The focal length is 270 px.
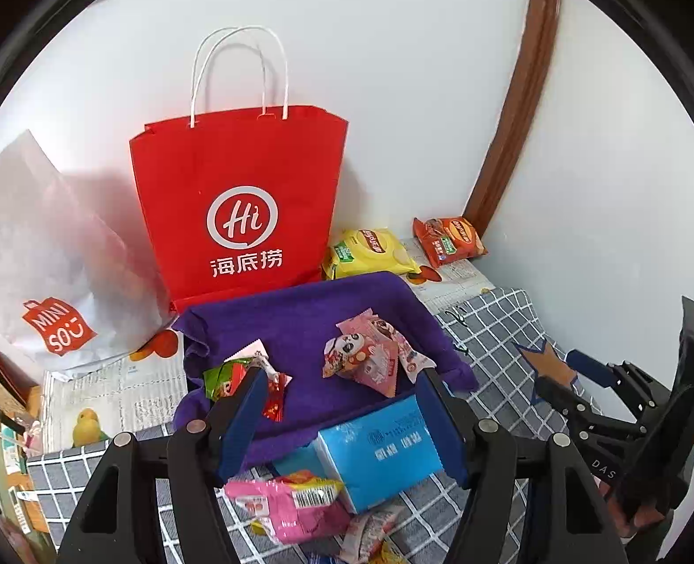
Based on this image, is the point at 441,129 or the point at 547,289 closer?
the point at 441,129

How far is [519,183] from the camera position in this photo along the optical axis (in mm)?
532

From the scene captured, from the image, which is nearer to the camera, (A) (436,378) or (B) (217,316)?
(A) (436,378)

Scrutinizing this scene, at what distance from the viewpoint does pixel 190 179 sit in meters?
0.228

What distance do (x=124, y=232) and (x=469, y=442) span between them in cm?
42.7

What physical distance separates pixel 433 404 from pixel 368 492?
0.537ft

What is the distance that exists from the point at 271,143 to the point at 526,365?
0.496m

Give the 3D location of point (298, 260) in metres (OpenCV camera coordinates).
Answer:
(-0.066, -0.029, 0.366)

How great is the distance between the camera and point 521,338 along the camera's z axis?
43.0 centimetres

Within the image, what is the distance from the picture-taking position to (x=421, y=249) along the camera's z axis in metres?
0.599

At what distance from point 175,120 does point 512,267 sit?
0.749 meters

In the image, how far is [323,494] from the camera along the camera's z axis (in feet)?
0.576

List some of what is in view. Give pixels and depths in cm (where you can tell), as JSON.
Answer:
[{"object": "red paper bag", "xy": [240, 206], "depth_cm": 27.9}, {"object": "blue box", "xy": [382, 445], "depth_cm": 21.4}, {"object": "white plastic bag", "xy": [50, 277]}, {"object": "pink packet", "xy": [284, 503], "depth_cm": 16.3}, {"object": "yellow chip bag", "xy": [369, 253], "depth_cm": 47.0}, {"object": "purple cloth", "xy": [302, 313], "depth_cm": 39.1}]

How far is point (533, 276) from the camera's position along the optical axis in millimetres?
558

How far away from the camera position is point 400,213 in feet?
1.853

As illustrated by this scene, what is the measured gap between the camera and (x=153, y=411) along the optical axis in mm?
239

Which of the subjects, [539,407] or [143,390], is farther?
[539,407]

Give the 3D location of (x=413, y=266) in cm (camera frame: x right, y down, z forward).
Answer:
(12.5, -3.0, 50.4)
